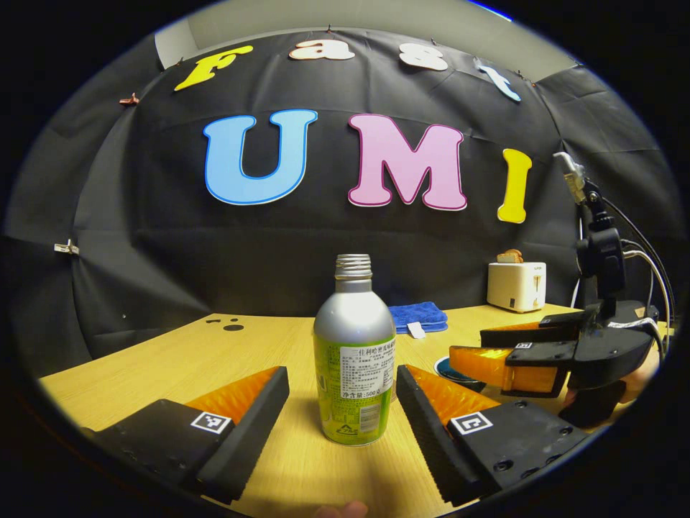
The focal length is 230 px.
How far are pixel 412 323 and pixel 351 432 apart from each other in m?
0.372

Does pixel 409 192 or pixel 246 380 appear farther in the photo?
pixel 409 192

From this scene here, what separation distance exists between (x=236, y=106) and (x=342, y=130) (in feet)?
1.024

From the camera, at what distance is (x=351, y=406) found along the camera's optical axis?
134mm

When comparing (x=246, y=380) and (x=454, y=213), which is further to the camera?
(x=454, y=213)

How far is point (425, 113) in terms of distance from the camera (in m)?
0.510

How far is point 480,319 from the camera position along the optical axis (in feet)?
1.652

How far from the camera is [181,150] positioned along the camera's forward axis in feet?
1.453

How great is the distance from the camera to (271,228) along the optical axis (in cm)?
52.6

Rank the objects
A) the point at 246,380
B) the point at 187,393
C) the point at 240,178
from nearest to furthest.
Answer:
the point at 246,380, the point at 187,393, the point at 240,178

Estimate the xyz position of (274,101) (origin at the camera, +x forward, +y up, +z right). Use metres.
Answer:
(0.455, 0.477, -0.188)

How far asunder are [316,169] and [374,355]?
0.497 metres

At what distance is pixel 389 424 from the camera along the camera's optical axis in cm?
16.9

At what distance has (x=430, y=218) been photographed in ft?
1.872

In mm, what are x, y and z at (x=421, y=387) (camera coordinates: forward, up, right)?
(110, -85, 45)

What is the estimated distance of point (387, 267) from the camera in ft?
1.911

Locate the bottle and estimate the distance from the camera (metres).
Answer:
(354,360), 0.133 metres

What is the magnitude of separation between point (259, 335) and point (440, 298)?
50.2 cm
